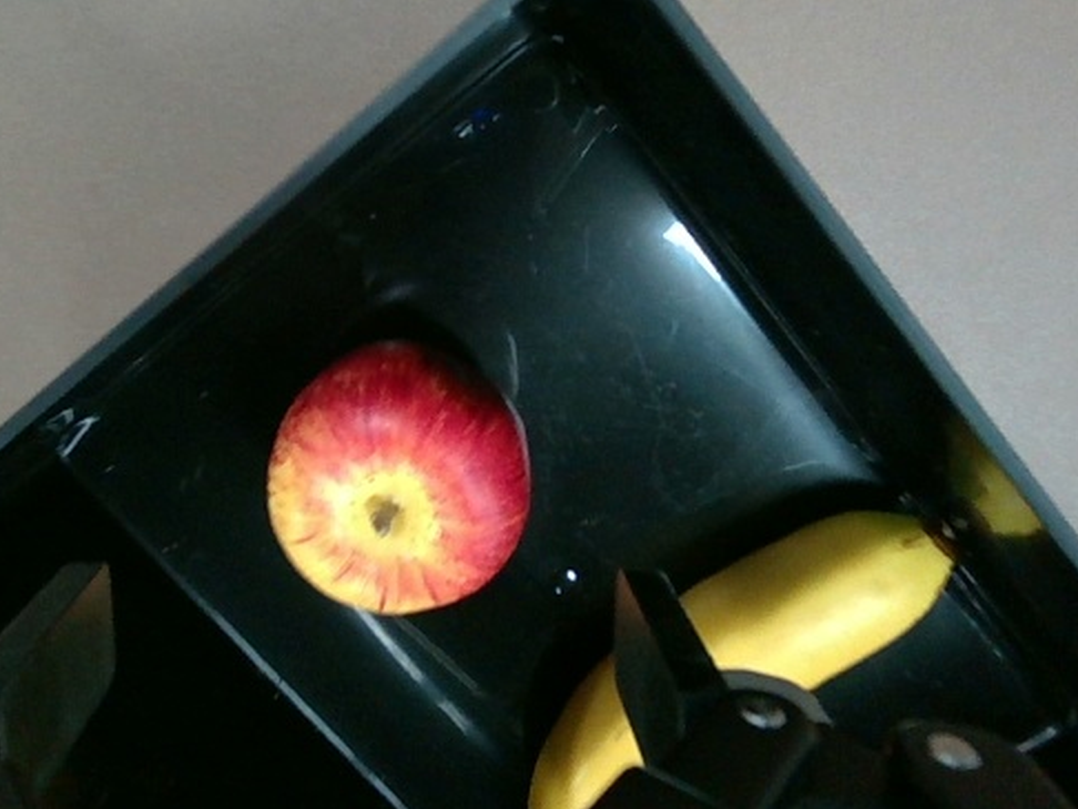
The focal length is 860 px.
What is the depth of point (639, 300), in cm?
27.3
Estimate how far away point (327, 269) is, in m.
0.278
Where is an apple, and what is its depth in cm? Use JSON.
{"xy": [398, 470], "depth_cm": 22.2}
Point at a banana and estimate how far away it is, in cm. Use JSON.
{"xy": [797, 612], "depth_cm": 25.8}
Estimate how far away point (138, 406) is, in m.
0.295
